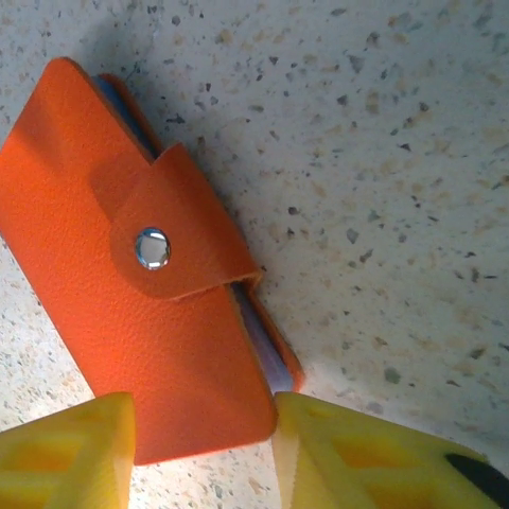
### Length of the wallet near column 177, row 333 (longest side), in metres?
0.098 m.

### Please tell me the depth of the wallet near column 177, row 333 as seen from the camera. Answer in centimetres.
9.6 cm.

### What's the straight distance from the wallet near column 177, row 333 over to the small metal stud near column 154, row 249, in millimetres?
21 mm.

